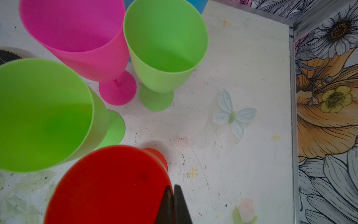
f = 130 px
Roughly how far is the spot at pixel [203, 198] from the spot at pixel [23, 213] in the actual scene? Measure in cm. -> 32.2
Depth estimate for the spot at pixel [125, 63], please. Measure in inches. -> 6.6
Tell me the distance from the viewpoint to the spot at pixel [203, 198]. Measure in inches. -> 10.5
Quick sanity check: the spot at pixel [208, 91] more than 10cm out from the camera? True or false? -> true
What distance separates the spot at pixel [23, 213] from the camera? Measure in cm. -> 19.9
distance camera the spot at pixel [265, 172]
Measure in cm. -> 30.8
